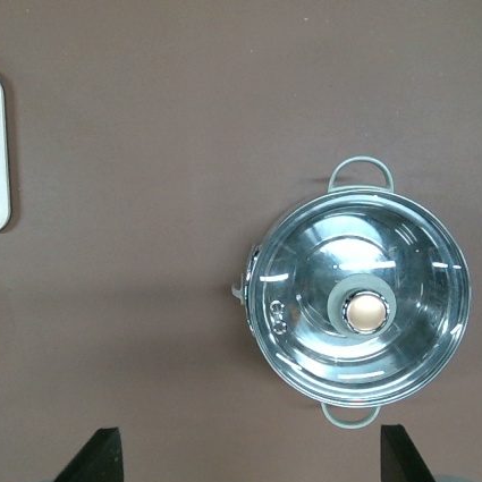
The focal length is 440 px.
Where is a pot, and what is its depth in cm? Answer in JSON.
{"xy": [361, 298], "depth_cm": 42.0}
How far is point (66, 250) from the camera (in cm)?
61.1
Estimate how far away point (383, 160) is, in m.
0.583
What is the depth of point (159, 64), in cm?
57.6
